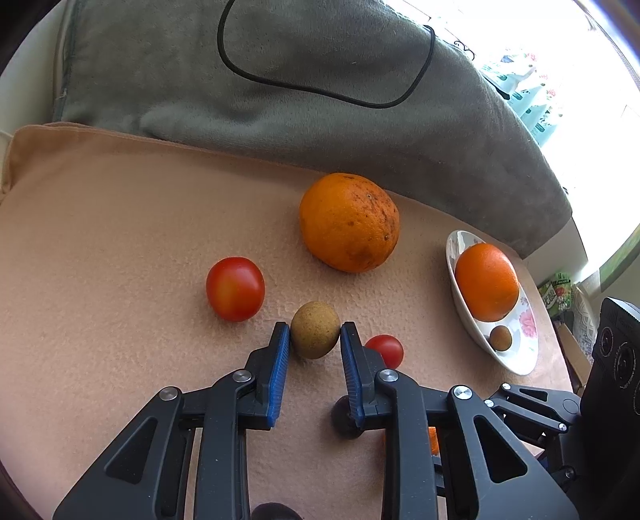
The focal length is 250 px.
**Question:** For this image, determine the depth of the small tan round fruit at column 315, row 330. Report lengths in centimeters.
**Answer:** 11.4 centimeters

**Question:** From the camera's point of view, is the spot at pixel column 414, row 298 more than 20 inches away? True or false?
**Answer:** false

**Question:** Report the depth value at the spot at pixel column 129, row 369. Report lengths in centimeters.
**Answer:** 8.4 centimeters

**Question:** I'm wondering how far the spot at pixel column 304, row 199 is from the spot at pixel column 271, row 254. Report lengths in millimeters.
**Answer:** 42 millimeters

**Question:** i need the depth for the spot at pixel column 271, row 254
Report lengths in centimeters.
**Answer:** 16.0 centimeters

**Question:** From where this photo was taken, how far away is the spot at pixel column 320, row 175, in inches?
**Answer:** 8.7 inches

